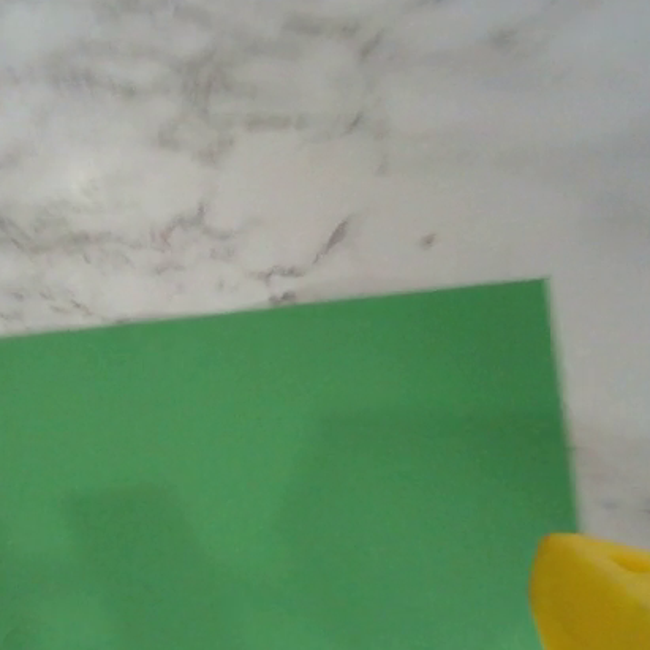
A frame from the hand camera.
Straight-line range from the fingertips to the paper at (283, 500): 0.069 meters.
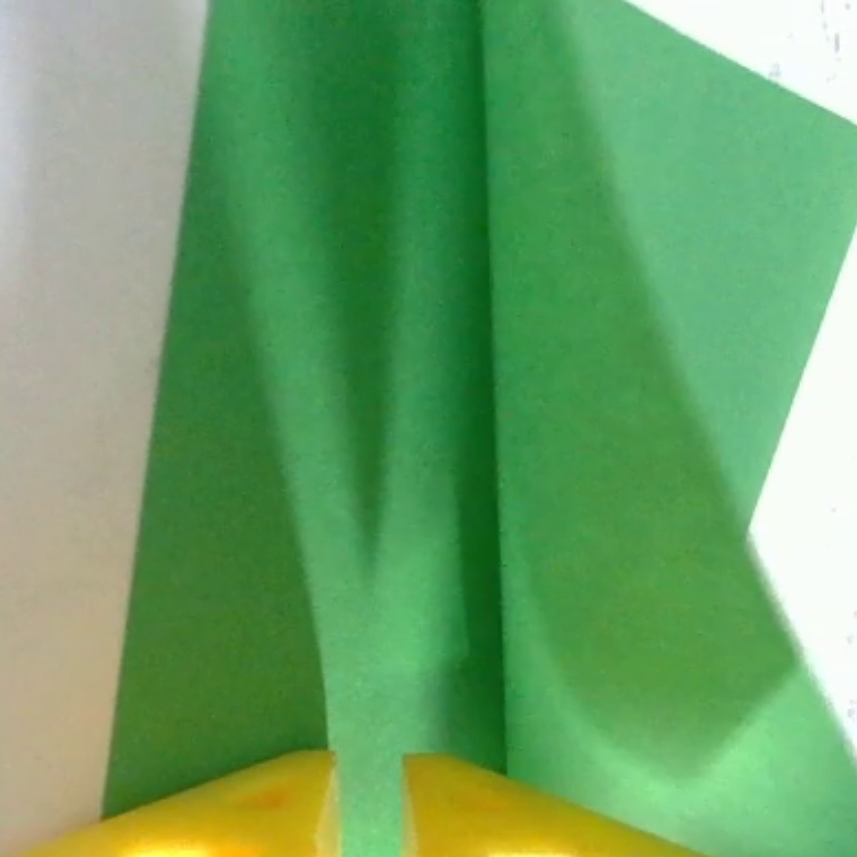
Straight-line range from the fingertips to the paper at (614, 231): 0.066 meters.
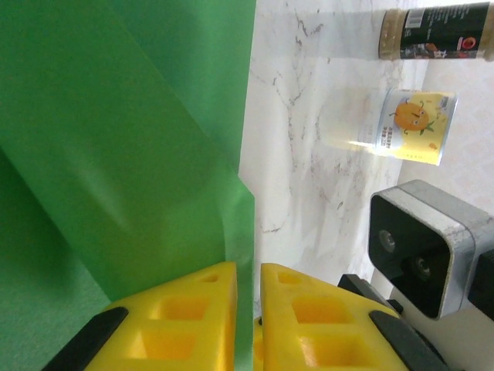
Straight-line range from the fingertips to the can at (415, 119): 0.273 meters.
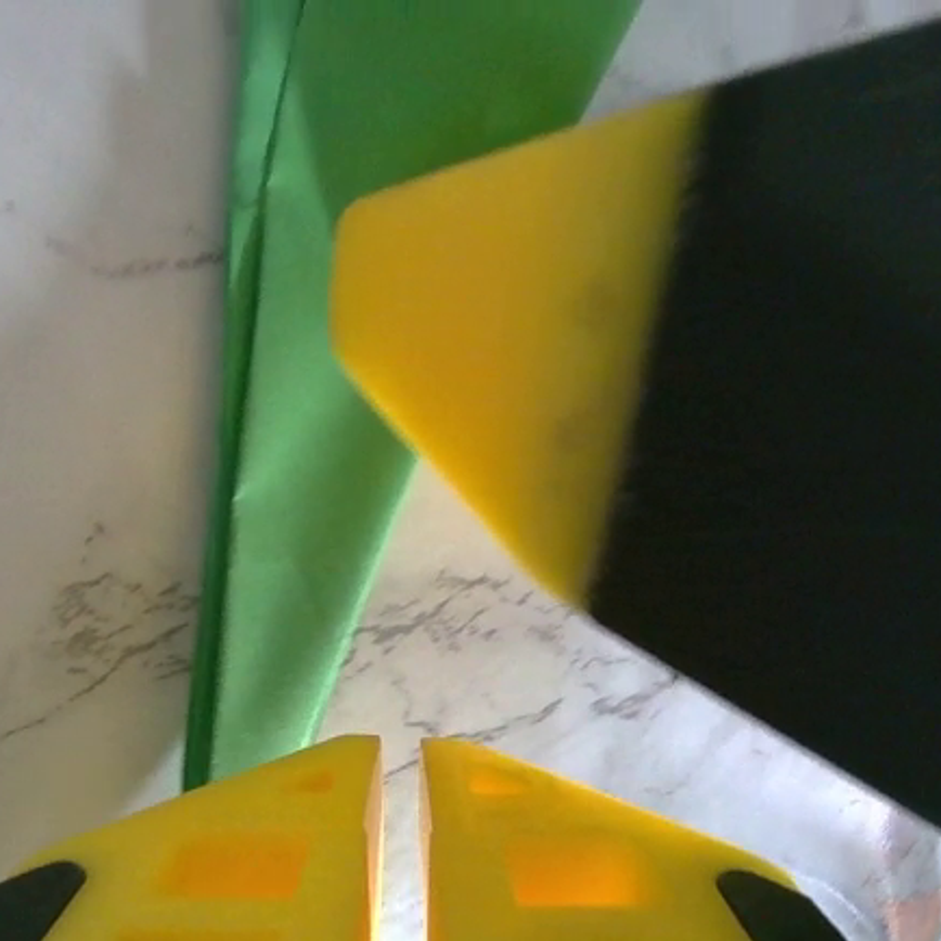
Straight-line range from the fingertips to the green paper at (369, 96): 0.076 meters.
